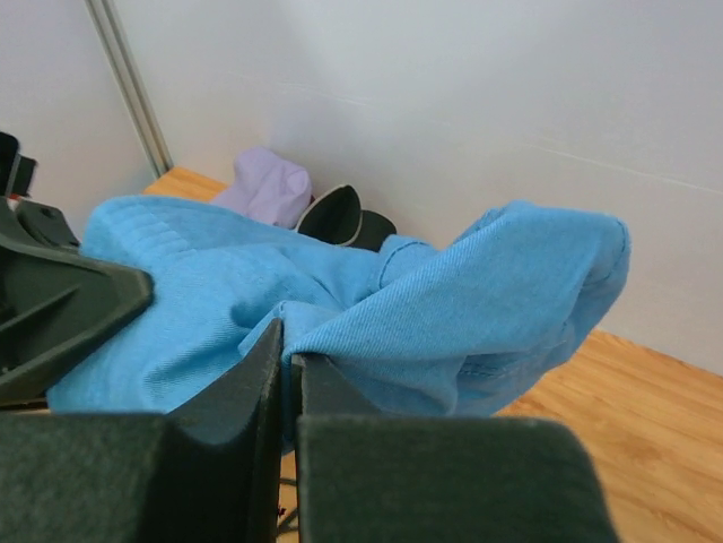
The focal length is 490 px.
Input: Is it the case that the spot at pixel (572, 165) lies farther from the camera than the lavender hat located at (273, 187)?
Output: no
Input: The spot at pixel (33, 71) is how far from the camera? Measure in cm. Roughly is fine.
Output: 66 centimetres
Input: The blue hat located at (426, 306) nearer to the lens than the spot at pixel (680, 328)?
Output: yes
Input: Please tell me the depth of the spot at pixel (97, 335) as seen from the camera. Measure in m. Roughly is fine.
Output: 0.17 metres
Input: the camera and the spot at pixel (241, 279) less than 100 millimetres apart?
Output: no
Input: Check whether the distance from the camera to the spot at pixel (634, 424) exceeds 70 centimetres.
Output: no
